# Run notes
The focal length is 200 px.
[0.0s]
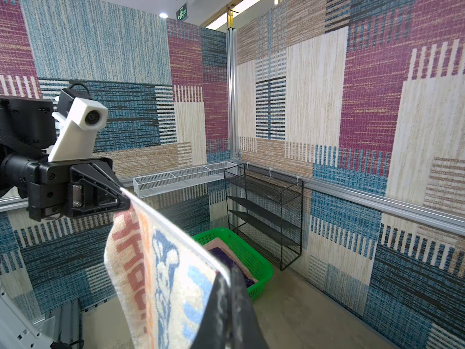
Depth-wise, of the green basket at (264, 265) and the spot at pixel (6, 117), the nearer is the spot at pixel (6, 117).
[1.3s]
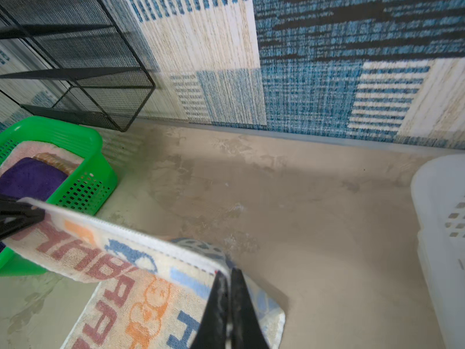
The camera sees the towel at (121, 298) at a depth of 27 centimetres.
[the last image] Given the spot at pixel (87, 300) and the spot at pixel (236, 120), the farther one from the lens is the spot at pixel (236, 120).
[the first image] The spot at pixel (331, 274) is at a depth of 72 centimetres.
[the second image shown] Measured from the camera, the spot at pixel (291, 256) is 25 centimetres away.
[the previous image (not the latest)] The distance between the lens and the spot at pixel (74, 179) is 24 centimetres.
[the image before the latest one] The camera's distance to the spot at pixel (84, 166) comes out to 25 centimetres.
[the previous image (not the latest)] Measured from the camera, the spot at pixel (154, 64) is 71 centimetres away.
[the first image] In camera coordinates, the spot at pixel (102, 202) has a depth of 25 centimetres.
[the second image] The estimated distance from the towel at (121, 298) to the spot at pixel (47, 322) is 12 centimetres.
